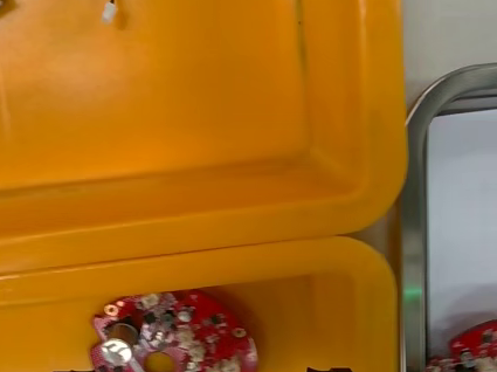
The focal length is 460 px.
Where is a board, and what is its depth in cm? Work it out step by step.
Position in the image: (171, 360)
Edge pixels: (94, 366), (255, 366)
Size in pixels = 255 - 94 = 161 px
Real size ~ 9.0 cm
Depth = focal length * real size / size in pixels = 460 * 9.0 / 161 = 25.7 cm
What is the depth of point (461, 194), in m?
0.25
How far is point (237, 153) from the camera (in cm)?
23.8
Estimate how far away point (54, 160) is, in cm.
23.6
